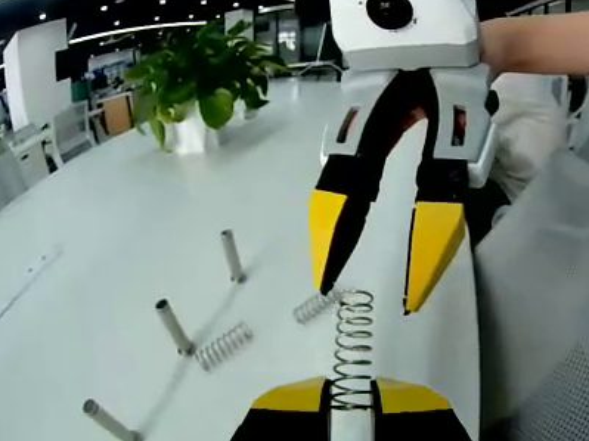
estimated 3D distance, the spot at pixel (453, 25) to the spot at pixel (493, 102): 2.1in
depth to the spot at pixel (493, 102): 5.4in
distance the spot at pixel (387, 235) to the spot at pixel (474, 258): 4.3in
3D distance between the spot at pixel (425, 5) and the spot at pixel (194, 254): 13.3in
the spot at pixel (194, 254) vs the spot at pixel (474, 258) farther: The spot at pixel (194, 254)
